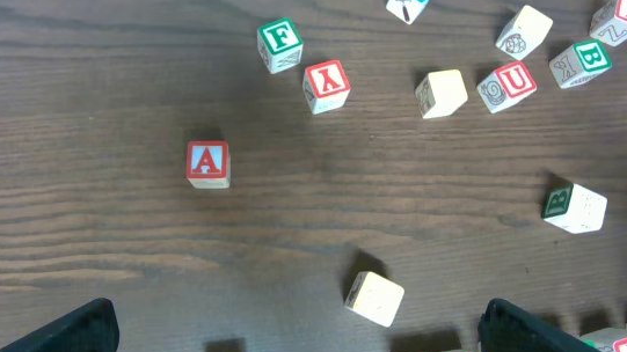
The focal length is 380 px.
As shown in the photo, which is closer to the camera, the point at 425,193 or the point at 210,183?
the point at 210,183

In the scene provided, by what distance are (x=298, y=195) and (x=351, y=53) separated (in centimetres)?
14.7

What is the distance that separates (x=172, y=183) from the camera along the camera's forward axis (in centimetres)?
30.5

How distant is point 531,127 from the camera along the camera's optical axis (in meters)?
0.364

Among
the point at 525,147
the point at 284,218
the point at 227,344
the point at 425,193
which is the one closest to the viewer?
the point at 227,344

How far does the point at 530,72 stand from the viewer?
15.00 inches

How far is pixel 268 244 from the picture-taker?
11.88 inches

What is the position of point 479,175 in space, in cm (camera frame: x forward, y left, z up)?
(34.3, -14.8, 0.0)

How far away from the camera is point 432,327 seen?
0.989ft

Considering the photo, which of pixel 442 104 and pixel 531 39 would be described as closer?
pixel 442 104

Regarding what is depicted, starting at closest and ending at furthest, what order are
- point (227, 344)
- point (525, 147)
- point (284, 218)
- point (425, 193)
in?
point (227, 344) < point (284, 218) < point (425, 193) < point (525, 147)

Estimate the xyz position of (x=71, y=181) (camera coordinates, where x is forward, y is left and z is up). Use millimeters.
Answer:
(295, 197, -4)

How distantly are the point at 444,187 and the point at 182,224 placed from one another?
22.5 centimetres

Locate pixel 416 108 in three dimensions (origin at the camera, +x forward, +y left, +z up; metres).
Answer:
(0.353, -0.094, 0.062)

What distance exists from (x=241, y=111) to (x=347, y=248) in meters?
0.149

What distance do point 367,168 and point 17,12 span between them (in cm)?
34.5

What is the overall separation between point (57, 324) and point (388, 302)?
0.233 m

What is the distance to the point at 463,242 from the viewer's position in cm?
32.4

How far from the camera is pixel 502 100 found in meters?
0.342

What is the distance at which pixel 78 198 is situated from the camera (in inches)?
11.49

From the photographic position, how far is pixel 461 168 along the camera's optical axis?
0.343 meters

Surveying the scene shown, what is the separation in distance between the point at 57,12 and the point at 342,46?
26.4cm
